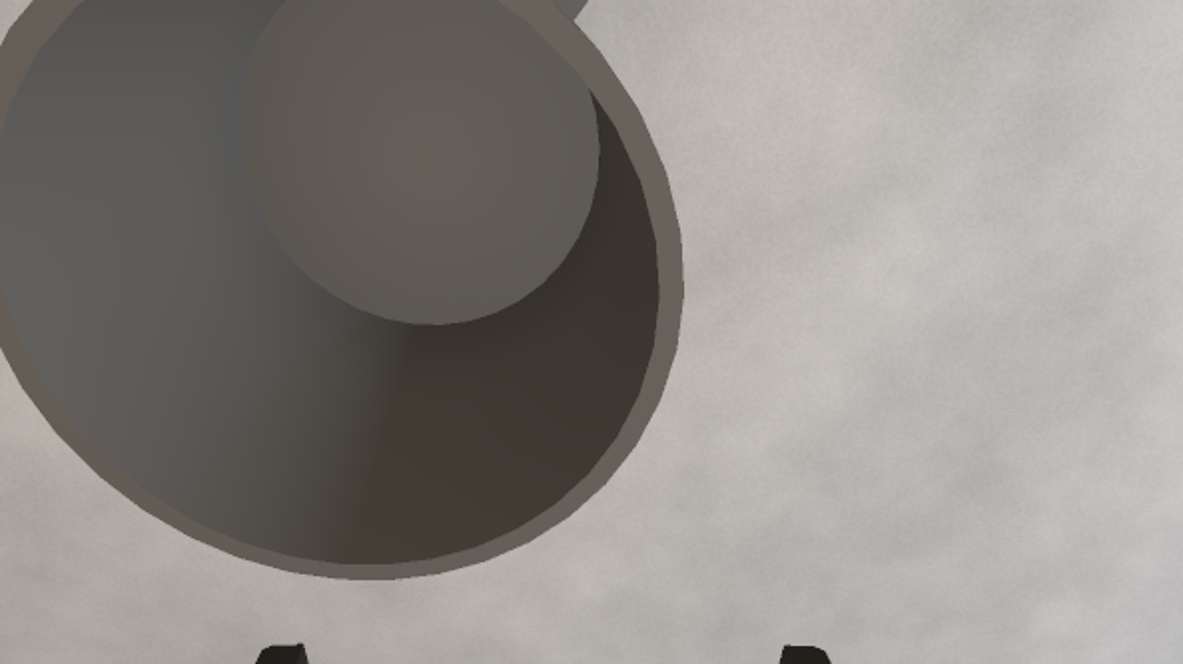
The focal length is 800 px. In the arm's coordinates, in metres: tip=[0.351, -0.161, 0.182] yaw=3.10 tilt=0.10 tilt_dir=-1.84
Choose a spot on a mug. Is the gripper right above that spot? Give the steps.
Mug: pixel (328, 252)
Spot straight below the gripper: (535, 354)
Error right in the picture: about -0.048 m
Error up in the picture: about 0.028 m
Picture right, in the arm's axes = (cos(yaw), sin(yaw)) = (cos(3.10), sin(3.10)) = (-0.999, 0.042)
Picture up, in the arm's axes = (-sin(yaw), cos(yaw)) = (-0.042, -0.999)
Move = error right * picture right + error up * picture up = -0.048 * (-0.999, 0.042) + 0.028 * (-0.042, -0.999) = (0.047, -0.030) m
Target = tip + move = (0.351, -0.161) + (0.047, -0.030) = (0.398, -0.191) m
Length of the move = sqrt(0.047^2 + (-0.030)^2) = 0.056 m
Lined up (within 0.02 m)? 0.056 >= 0.02, so no
